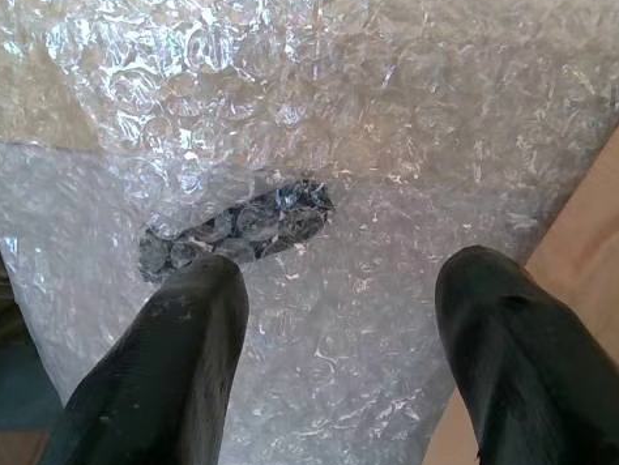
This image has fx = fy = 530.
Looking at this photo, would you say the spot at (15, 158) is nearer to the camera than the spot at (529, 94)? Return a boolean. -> false
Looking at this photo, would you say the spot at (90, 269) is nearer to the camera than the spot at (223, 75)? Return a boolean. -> false
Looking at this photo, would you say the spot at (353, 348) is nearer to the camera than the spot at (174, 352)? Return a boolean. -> false
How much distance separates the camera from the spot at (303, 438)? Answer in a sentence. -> By my estimate, the spot at (303, 438) is 18.1 centimetres from the camera.
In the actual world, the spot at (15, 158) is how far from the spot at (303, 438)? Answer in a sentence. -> The real-world distance between the spot at (15, 158) and the spot at (303, 438) is approximately 12.7 centimetres.
